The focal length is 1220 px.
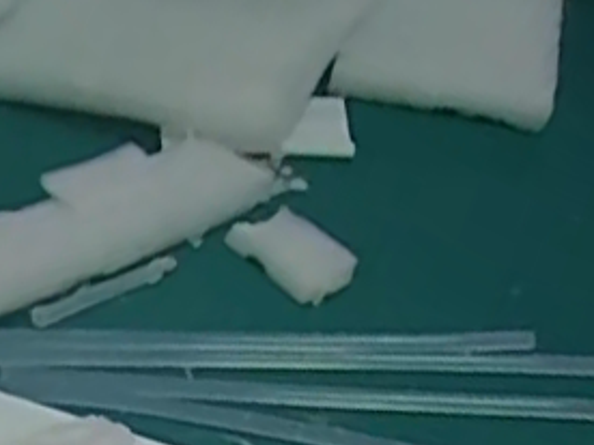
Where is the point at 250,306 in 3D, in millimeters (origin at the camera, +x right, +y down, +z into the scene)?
(-20, 36, 529)

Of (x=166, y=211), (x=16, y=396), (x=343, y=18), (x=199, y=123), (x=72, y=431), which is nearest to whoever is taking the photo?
(x=72, y=431)

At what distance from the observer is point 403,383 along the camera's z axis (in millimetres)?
496

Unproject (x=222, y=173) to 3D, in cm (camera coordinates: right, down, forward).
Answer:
(-3.5, -2.4, 58.2)

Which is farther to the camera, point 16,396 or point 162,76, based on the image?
point 162,76

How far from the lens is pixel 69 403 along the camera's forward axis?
0.47 m

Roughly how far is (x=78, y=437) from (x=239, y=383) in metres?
0.09

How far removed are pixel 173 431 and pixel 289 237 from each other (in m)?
0.12

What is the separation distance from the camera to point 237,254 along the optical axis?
1.828ft

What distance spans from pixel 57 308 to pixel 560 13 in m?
0.37

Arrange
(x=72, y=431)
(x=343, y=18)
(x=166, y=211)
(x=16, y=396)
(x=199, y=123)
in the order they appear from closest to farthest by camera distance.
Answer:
(x=72, y=431)
(x=16, y=396)
(x=166, y=211)
(x=199, y=123)
(x=343, y=18)

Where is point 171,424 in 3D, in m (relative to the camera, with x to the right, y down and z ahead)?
(-0.049, 0.079, 0.473)

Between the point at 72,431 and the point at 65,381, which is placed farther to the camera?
the point at 65,381

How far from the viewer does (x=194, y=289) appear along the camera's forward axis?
534 mm

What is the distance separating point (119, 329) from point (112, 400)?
0.04m

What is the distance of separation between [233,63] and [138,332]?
183mm

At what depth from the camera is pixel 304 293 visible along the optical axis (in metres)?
0.54

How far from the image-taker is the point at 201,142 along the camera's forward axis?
0.60 metres

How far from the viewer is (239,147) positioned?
605 mm

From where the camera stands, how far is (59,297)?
1.690 ft

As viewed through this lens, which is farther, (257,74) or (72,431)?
(257,74)

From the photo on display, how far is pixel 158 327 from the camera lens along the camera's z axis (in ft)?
1.67

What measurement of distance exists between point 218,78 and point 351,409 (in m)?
0.21
